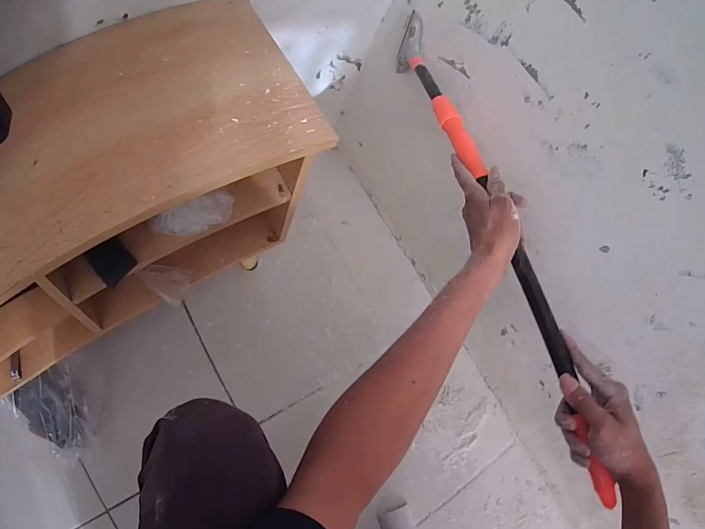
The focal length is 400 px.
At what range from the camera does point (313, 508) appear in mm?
267

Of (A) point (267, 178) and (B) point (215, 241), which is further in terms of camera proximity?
(B) point (215, 241)

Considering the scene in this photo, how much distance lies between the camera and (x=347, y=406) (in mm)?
332

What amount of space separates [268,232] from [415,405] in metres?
0.350

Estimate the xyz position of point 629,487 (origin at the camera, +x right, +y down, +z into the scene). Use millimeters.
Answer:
(267, 216, 278)

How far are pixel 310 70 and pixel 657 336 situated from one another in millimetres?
695

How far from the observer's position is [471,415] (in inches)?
27.96

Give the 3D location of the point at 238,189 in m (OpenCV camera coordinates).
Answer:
(-0.140, -0.093, 0.470)

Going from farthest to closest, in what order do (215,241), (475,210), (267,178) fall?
(215,241) > (267,178) > (475,210)

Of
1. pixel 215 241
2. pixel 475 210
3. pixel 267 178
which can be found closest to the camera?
pixel 475 210

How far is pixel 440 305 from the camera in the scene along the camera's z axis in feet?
1.249

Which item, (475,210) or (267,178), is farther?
(267,178)

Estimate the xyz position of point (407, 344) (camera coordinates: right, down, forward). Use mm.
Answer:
(51, 74, 367)

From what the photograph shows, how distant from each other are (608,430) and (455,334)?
0.183 m

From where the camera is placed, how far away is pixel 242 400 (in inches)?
24.49

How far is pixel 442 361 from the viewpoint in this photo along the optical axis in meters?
0.369

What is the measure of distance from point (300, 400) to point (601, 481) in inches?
19.02

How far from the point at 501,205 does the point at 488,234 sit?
0.125 ft

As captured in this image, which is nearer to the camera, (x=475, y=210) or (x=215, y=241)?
(x=475, y=210)

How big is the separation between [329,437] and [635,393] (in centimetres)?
44.7

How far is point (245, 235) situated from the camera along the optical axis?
0.567 m

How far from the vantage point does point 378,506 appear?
0.589 meters

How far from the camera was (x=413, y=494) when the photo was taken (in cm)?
61.7
